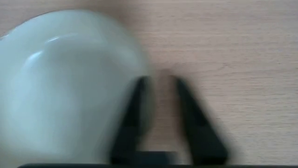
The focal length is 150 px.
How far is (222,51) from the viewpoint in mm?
134

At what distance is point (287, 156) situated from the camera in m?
0.112

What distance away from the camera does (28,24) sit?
135 mm

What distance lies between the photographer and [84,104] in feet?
0.442

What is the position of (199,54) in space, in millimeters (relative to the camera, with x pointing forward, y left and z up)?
(136, -46, 26)

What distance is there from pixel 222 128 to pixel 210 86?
0.035 meters

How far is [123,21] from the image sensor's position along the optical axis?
151 mm

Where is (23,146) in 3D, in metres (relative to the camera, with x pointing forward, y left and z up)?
(0.129, 0.106, -0.053)

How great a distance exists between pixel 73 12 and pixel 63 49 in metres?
0.035

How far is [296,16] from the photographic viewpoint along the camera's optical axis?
0.134 metres

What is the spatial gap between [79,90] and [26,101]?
49 mm

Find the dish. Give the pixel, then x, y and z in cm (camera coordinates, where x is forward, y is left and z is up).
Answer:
[70, 79], at (13.8, 7.1, 0.4)

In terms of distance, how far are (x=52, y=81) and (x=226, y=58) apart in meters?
0.158

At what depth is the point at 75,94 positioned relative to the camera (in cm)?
13.7

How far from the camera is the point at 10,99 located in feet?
0.449
